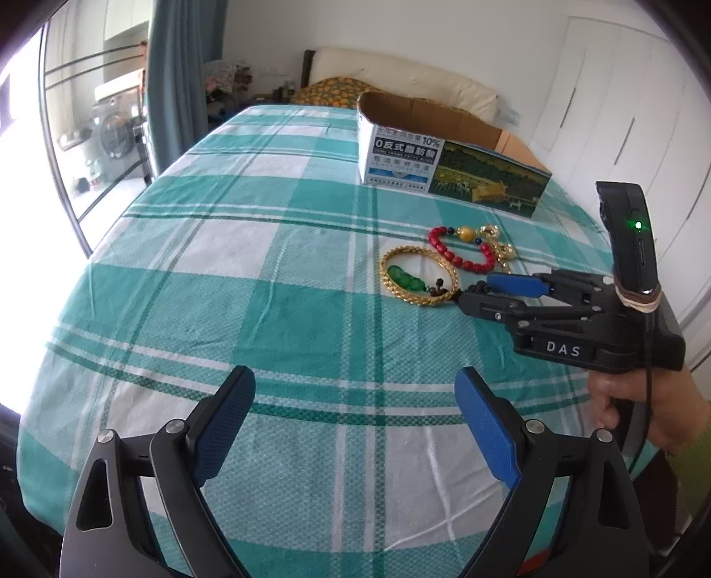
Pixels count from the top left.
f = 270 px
Q: Along the viewing direction, how far away is the spot at pixel (421, 86)? Use a full sentence.
A: The camera is separated from the spot at pixel (421, 86) by 173.5 cm.
Q: Along the viewing direction, how far away is the spot at pixel (518, 113)? Use a full sentence.
A: The camera is separated from the spot at pixel (518, 113) by 194.1 cm.
Q: Along the viewing direction, how far away is the spot at pixel (375, 190)? Use a full sentence.
A: The camera is separated from the spot at pixel (375, 190) by 31.4 cm.
Q: Along the viewing direction, how far away is the spot at pixel (273, 397)? Use a full sentence.
A: The camera is separated from the spot at pixel (273, 397) by 14.3 cm.
